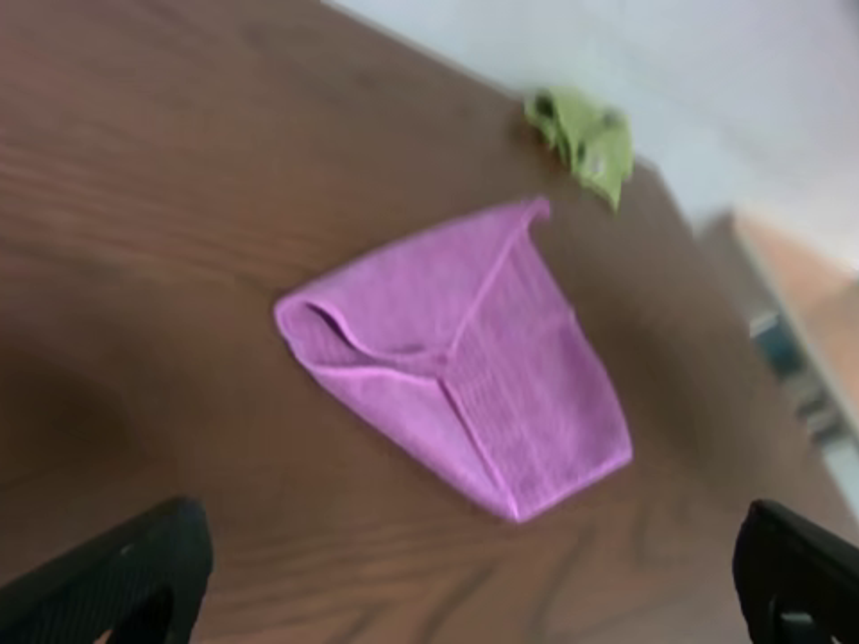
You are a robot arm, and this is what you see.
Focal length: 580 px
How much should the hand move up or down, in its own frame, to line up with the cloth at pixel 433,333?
Down 11.6 centimetres
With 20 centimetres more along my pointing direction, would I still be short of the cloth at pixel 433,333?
Yes
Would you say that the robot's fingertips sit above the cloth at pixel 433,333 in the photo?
No
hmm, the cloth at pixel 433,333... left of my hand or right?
Left
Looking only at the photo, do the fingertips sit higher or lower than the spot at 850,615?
Higher
